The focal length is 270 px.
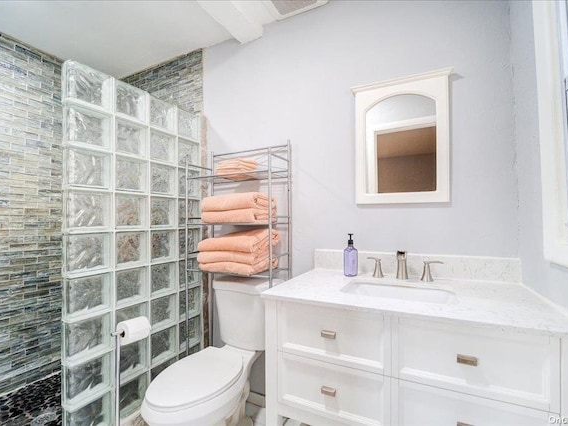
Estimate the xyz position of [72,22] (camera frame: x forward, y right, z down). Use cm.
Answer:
(171, -128, -116)

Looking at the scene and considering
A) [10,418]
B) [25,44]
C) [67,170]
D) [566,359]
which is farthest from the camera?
[25,44]

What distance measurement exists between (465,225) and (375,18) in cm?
116

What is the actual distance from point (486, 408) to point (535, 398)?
13cm

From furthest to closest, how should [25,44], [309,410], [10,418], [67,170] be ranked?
1. [25,44]
2. [10,418]
3. [67,170]
4. [309,410]

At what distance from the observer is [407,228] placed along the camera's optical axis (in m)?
1.34

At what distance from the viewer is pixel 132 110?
58.7 inches

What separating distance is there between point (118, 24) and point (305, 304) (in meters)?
2.01

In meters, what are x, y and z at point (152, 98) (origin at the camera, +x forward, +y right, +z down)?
(1.59, -0.75, -0.66)

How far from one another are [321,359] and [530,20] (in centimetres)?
146

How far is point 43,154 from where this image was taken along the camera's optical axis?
6.51 feet

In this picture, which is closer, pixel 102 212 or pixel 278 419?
pixel 278 419

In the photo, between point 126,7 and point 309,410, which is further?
point 126,7

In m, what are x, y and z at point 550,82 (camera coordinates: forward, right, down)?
(0.84, 0.86, -0.42)

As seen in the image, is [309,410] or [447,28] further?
[447,28]

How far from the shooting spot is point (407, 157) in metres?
1.33

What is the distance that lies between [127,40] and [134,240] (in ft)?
4.58

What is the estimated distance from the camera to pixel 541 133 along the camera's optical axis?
35.2 inches

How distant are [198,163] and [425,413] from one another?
179cm

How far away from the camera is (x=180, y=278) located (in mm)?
1733

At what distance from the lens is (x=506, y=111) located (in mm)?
1154

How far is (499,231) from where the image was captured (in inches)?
46.1

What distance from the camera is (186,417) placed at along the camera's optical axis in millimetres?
1043
